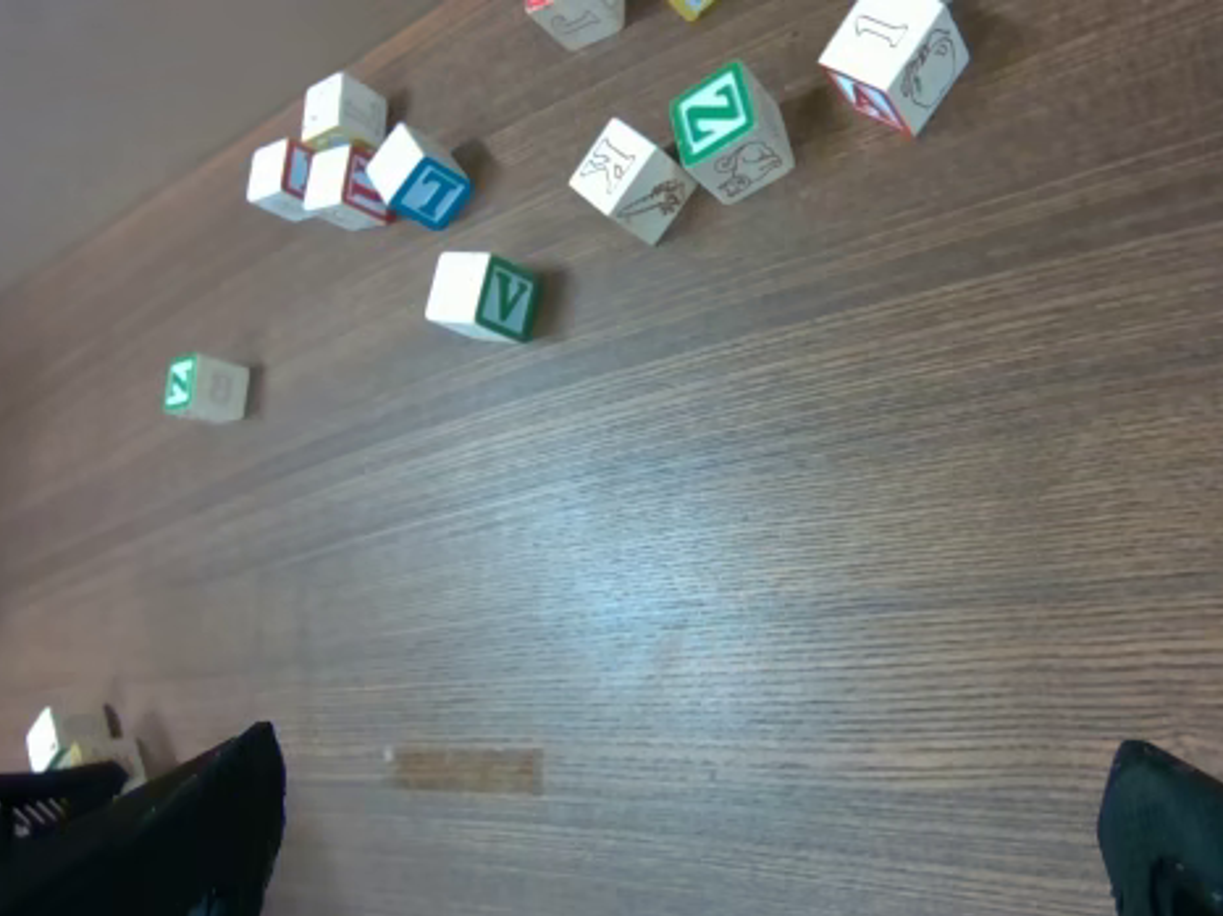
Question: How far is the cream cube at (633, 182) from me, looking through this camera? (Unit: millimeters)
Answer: The depth is 304 millimeters.

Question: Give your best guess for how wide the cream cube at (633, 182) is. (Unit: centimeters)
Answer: Best guess: 3.7 centimeters.

